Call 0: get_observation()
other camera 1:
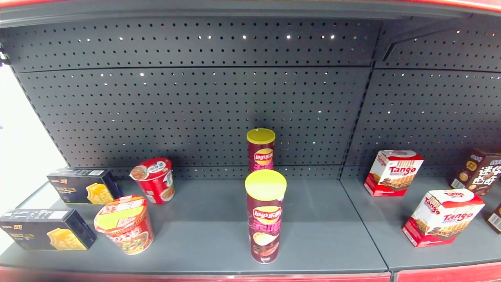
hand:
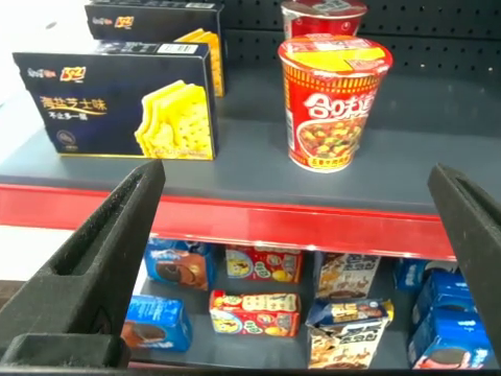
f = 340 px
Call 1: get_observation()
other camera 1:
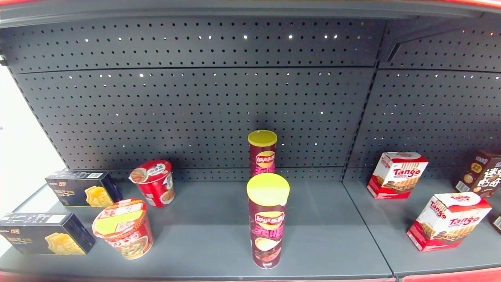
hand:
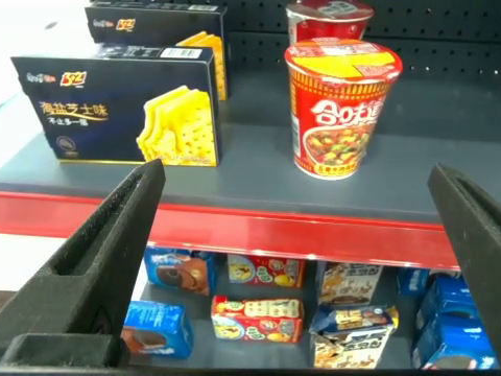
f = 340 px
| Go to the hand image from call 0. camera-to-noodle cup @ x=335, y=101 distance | 25.9 cm. |
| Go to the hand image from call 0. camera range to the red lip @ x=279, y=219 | 29.2 cm. |
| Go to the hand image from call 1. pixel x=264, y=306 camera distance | 55.2 cm. |
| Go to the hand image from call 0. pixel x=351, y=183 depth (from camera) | 30.0 cm. |
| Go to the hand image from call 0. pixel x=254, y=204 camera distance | 29.3 cm. |
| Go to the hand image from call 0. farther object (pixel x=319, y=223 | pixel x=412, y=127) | Pixel x=412, y=127. |
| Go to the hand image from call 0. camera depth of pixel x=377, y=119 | 38.1 cm. |
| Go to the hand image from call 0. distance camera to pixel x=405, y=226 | 28.0 cm. |
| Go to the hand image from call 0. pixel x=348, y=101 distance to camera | 25.9 cm. |
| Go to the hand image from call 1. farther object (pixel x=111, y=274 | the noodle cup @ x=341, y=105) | The noodle cup @ x=341, y=105. |
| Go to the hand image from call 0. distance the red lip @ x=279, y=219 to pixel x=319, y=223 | 3.4 cm. |
